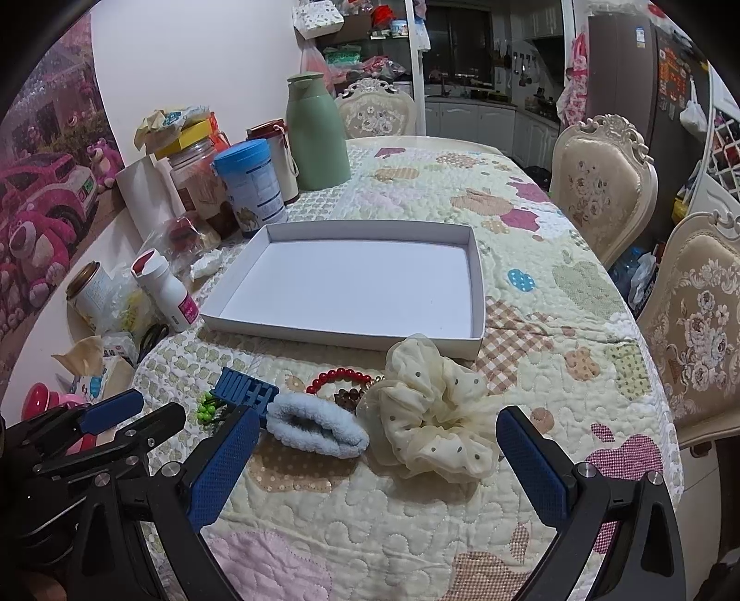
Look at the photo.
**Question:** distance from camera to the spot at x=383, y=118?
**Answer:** 1.259 m

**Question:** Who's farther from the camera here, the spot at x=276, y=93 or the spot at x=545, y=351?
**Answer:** the spot at x=276, y=93

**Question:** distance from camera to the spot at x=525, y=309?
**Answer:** 0.311 m

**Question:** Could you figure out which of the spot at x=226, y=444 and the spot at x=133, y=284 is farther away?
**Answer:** the spot at x=133, y=284

